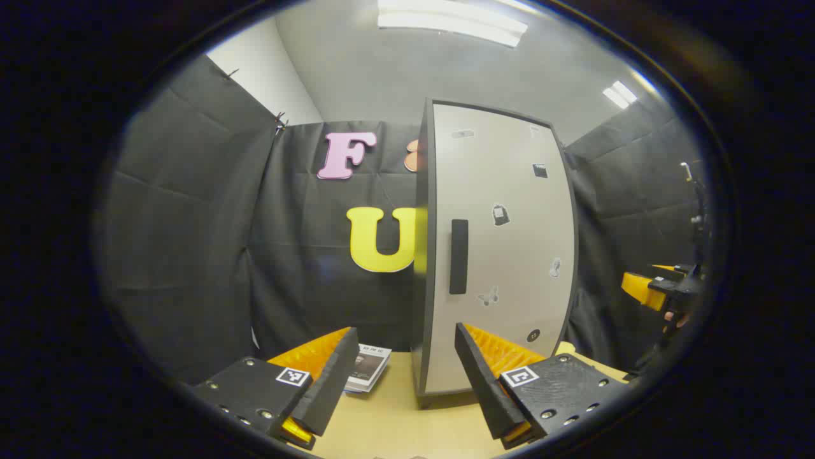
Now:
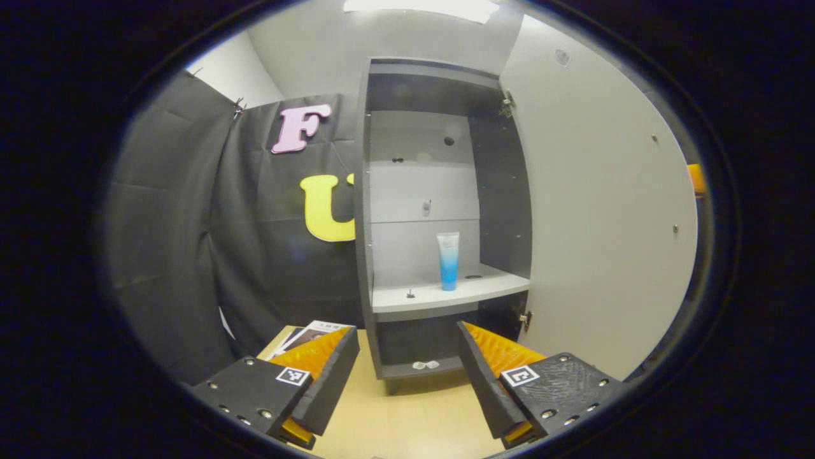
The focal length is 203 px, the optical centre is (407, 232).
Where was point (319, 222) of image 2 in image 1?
[364, 253]
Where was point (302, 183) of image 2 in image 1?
[348, 213]
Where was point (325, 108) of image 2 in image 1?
[370, 136]
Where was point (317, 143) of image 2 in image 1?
[363, 173]
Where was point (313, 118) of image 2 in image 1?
[359, 146]
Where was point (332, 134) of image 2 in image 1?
[377, 165]
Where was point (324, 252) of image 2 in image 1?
[368, 281]
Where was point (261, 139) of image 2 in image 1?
[306, 161]
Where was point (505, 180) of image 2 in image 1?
hidden
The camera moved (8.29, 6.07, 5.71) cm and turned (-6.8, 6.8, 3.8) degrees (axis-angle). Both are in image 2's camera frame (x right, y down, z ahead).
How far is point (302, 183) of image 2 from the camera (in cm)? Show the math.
Same point in image 1: (348, 213)
Lens distortion: too large to triangulate
Estimated depth ≈ 77.7 cm
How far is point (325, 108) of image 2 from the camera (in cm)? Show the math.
Same point in image 1: (370, 136)
Lens distortion: too large to triangulate
Estimated depth ≈ 84.9 cm
